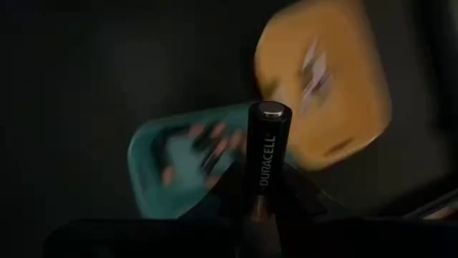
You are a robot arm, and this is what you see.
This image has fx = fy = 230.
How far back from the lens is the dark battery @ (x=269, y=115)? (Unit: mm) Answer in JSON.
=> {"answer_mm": 76}
